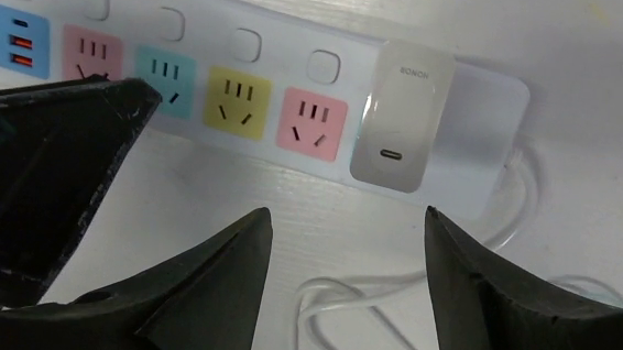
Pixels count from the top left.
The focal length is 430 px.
In a y-up frame laid over the photo, is the y component of the offset vector from the power strip @ (236, 68) toward the small USB-C port @ (390, 154) negative or positive?
Negative.

A vertical line sweeps across the photo from right to left. Which does it reach last, the switch @ (414, 74) or the power strip @ (236, 68)?
The power strip.

Scanning the picture left to right like English text, which would you reach first, the power strip @ (236, 68) or the switch @ (414, 74)?
The power strip.

